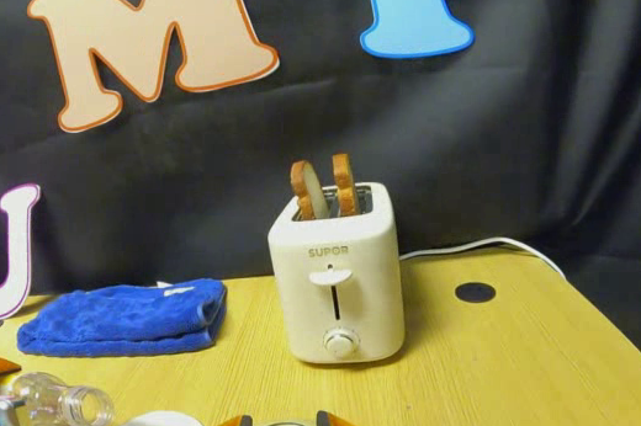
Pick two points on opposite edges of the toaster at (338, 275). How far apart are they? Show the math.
Actual size ≈ 11.5 cm
Edge pixels: (277, 283), (398, 268)
Size in the image = √((398 - 277)² + (283 - 268)²) = 122 px
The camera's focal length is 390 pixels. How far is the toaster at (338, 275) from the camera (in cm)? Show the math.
Depth = focal length · actual size / size in the image = 390 · 11.5 / 122 = 36.8 cm
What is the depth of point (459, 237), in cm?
56.4
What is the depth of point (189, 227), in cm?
65.4
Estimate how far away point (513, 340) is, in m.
0.367
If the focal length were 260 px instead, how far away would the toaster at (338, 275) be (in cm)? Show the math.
Depth = focal length · actual size / size in the image = 260 · 11.5 / 122 = 24.5 cm
